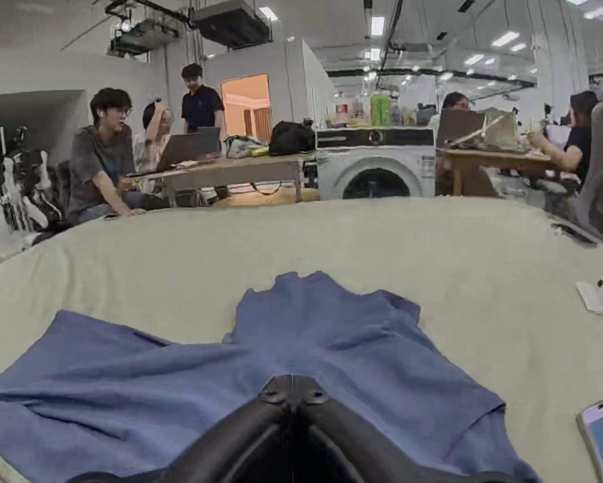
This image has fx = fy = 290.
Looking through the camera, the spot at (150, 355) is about 29.4 centimetres away.
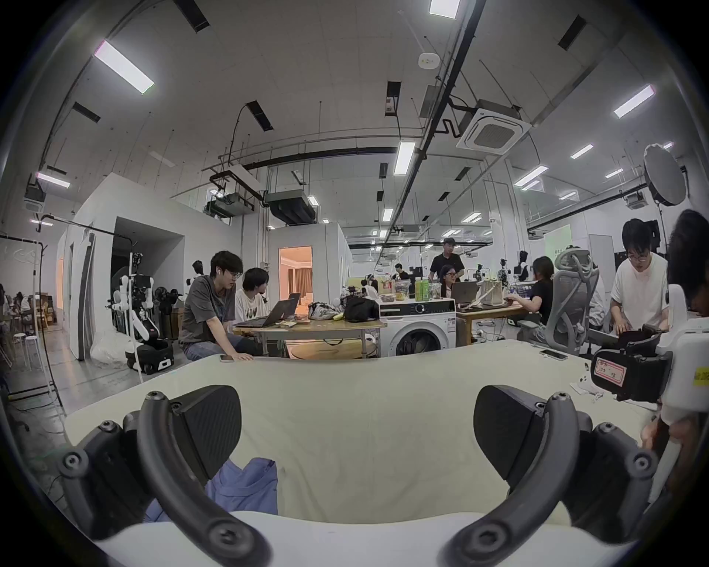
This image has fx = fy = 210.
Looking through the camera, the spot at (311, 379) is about 85.9 centimetres away.
